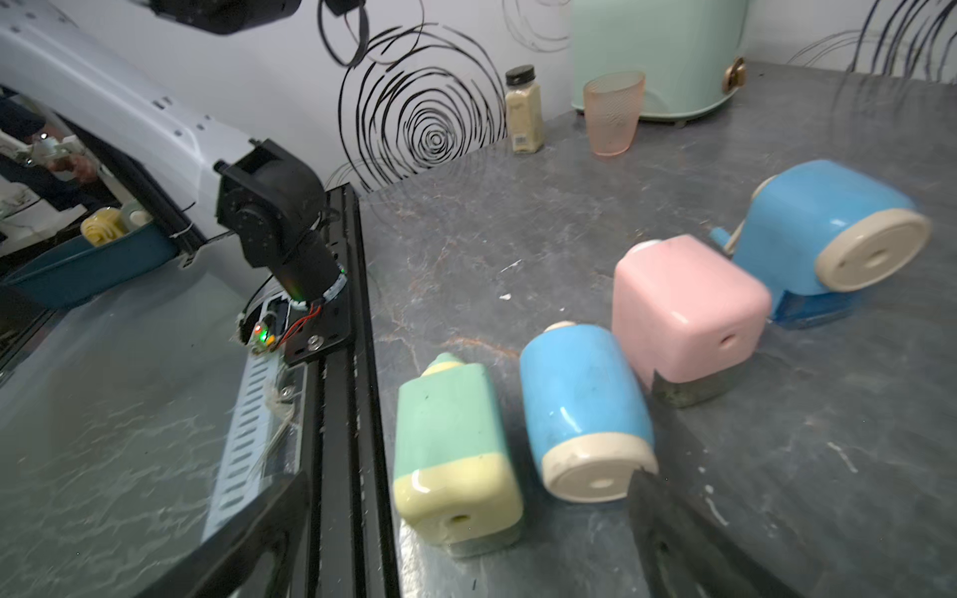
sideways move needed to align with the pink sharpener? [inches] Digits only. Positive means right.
4.4

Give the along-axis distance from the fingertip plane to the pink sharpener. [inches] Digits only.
3.6

